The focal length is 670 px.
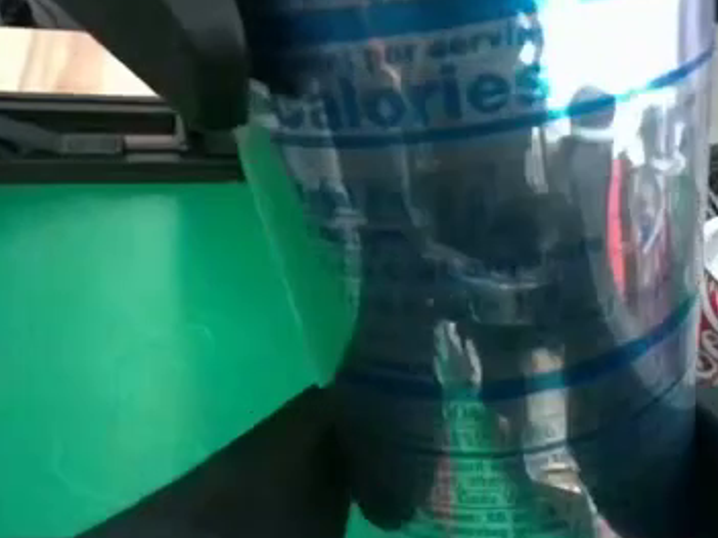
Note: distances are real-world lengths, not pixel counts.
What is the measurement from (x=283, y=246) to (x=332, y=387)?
0.74 inches

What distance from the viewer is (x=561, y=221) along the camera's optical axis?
0.062 m

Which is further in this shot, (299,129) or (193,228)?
(193,228)

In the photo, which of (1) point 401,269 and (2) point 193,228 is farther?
(2) point 193,228

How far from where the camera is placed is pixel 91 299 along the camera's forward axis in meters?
0.404

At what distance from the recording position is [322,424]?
86mm

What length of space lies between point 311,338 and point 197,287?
0.346 metres

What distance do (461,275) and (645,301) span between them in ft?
0.069

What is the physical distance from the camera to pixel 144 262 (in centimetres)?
42.6

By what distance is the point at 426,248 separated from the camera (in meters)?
0.065

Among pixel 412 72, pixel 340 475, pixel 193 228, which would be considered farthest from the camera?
pixel 193 228

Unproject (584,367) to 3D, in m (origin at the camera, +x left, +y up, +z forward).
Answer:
(-0.024, -0.011, 0.068)

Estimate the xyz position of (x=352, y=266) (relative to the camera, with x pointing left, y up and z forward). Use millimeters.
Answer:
(0, 0, 69)

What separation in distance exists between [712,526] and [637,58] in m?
0.062

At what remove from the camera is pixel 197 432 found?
1.152 ft

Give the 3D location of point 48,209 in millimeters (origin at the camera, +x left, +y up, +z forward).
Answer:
(191, 36, 449)

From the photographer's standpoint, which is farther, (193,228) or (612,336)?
(193,228)

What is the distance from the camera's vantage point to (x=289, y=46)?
0.203 ft

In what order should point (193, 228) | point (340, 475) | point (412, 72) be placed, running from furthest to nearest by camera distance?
1. point (193, 228)
2. point (340, 475)
3. point (412, 72)

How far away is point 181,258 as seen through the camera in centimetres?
43.1

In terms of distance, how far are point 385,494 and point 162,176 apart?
42.0cm

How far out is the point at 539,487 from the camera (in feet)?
0.243

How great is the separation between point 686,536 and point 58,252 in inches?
16.07
